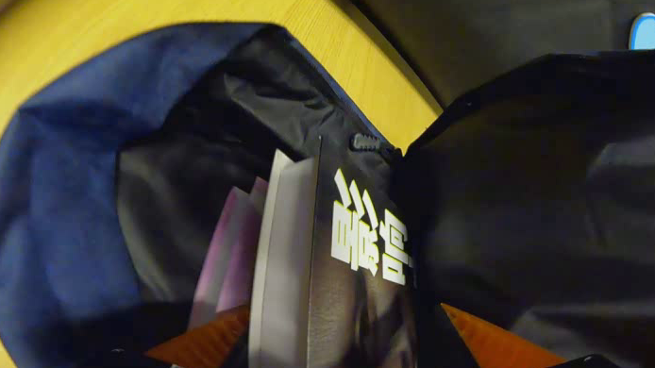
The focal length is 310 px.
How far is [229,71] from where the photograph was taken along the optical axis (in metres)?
0.130

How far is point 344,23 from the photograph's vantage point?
30.9 cm

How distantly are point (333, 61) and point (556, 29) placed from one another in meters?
0.263

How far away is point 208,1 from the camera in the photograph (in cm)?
18.7

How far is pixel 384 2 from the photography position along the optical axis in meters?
0.280

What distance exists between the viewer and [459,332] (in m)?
0.104

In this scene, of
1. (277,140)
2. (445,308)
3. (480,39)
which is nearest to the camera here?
(445,308)

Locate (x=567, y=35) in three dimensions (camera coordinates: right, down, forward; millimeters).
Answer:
(268, -196, 219)

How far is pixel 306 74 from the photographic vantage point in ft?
0.478

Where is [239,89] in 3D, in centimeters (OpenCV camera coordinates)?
(-4.5, -5.4, 14.0)

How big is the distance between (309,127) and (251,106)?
36 millimetres

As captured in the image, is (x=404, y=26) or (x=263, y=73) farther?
(x=404, y=26)

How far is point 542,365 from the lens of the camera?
0.207 ft

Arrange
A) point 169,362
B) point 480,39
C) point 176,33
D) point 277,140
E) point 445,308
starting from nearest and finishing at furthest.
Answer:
point 169,362 → point 176,33 → point 445,308 → point 277,140 → point 480,39

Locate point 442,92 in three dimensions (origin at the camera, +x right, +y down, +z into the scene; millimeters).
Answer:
(173, -161, 414)

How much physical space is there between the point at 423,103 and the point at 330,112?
12.48 inches

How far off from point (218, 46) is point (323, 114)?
2.97 inches

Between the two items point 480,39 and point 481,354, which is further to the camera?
point 480,39

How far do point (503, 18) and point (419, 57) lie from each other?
0.138m

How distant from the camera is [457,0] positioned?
23.7 centimetres

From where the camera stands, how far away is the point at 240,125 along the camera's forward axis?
15.3 cm

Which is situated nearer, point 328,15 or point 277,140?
point 277,140

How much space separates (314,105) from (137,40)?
0.335 feet
